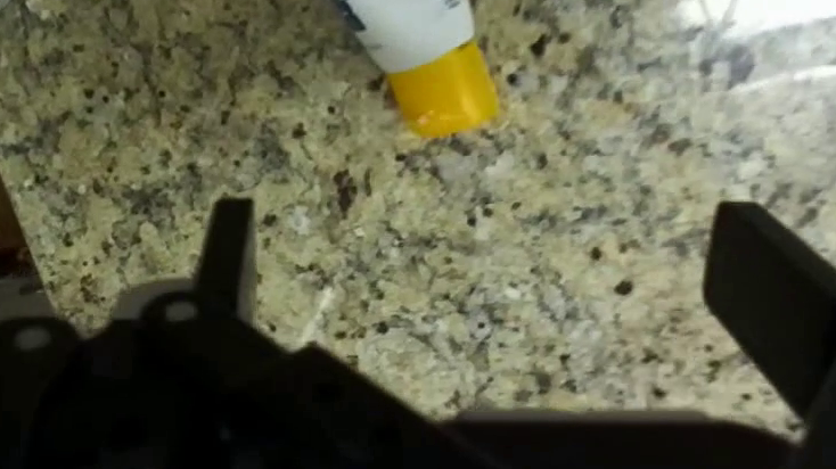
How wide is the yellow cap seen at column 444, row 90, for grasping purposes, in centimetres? 3.3 cm
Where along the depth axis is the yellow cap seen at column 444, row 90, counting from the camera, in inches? 11.0 in
